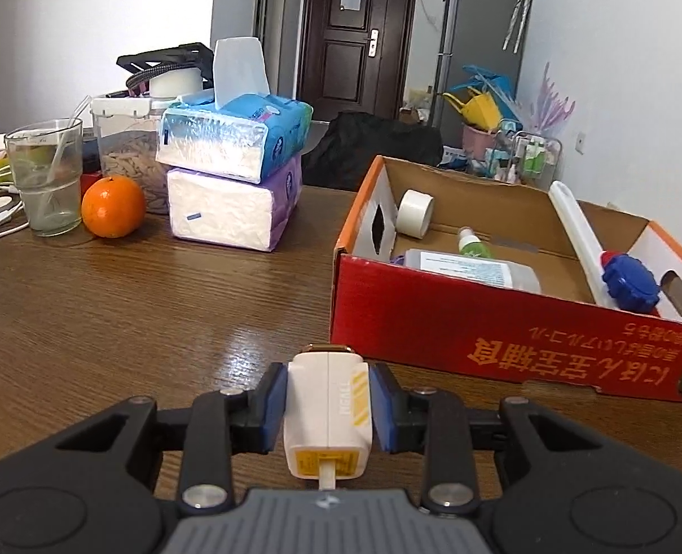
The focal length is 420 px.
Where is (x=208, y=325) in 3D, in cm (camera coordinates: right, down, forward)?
(-8.9, 3.3, 27.5)

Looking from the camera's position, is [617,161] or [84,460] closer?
[84,460]

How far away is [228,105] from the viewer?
1.056 ft

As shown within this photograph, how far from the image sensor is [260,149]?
12.59 inches

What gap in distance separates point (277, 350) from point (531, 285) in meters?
0.161

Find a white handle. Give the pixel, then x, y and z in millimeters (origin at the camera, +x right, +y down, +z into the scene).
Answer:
(576, 227), at (217, -45, 344)

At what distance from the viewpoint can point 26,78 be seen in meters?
2.375

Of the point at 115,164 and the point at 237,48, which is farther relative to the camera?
the point at 115,164

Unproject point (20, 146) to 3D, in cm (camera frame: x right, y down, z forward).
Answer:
(-29.9, -12.1, 29.5)

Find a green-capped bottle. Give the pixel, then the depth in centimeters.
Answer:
(474, 243), 36.0 centimeters

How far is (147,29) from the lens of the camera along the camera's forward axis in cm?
215.8

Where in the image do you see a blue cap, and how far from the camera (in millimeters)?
[629, 282], 262 millimeters

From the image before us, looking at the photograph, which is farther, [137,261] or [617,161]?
[617,161]

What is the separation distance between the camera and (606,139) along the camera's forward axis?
132.5cm

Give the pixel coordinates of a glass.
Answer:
[44, 176]

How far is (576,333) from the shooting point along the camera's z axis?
22.3cm

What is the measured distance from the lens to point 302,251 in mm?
377

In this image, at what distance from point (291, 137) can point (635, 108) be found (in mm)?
1369

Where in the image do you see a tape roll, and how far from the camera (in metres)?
(416, 211), 0.397 metres

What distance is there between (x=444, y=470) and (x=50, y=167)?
41.3 cm

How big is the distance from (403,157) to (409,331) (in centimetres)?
142.8

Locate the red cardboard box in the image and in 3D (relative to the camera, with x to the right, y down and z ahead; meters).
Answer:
(501, 339), at (0.095, 0.037, 0.236)

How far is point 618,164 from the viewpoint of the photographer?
4.040 ft
